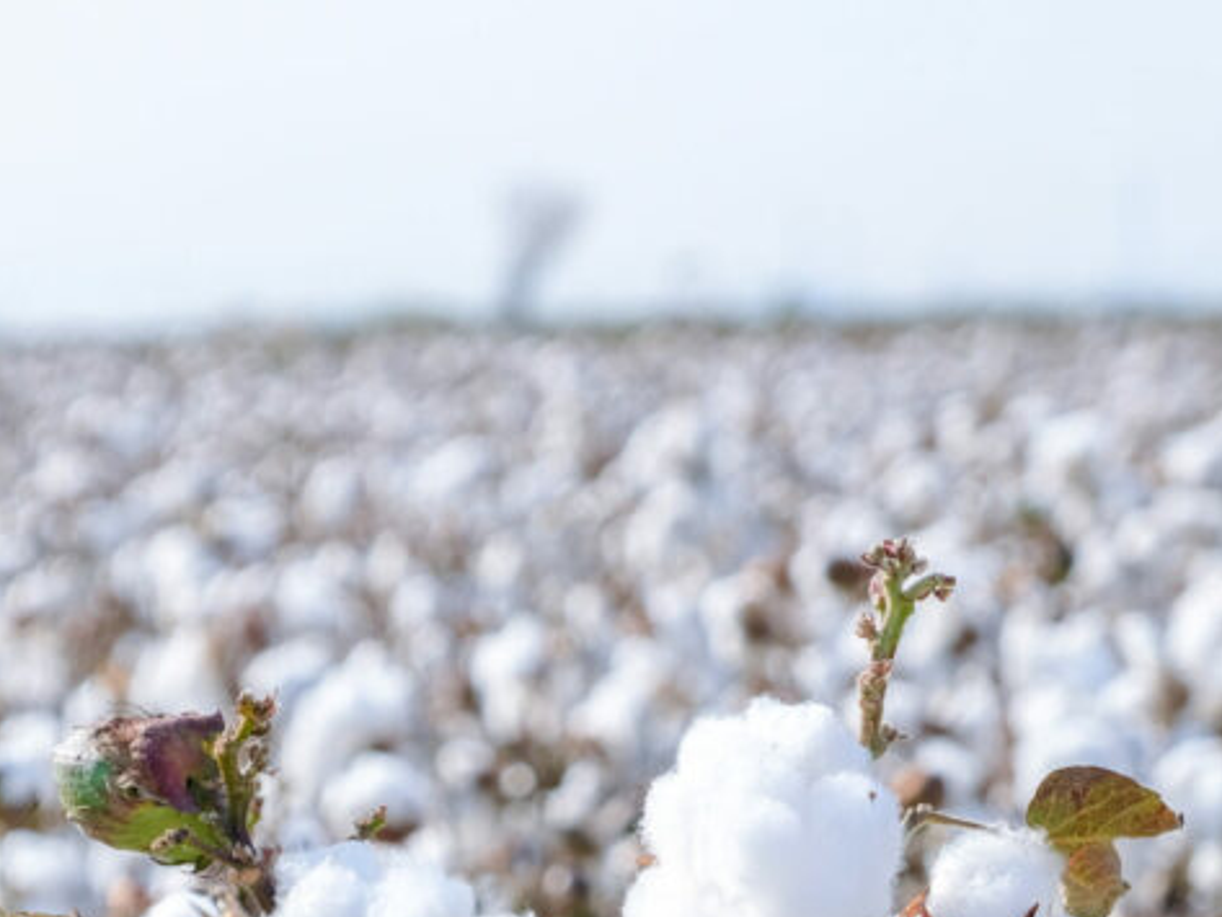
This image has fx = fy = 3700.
the cotton bud seen at column 143, row 781 broader than 2 inches no
What distance separates the cotton bud seen at column 143, row 781 from the open cotton boll seen at column 750, row 869? No need to be exact. Write numbers in words. six inches
